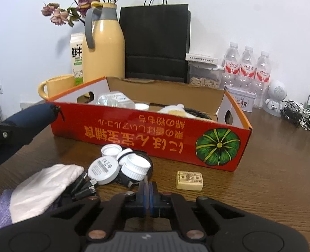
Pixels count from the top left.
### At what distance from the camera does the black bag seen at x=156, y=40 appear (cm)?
Roughly 51.4 cm

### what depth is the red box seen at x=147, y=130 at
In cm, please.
Roughly 22.0 cm

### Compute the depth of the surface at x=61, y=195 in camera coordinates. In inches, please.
Roughly 5.5 in

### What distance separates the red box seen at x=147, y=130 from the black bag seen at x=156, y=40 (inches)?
Roughly 16.4 in

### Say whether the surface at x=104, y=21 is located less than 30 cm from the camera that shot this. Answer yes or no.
No

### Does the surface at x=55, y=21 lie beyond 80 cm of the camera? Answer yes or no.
No

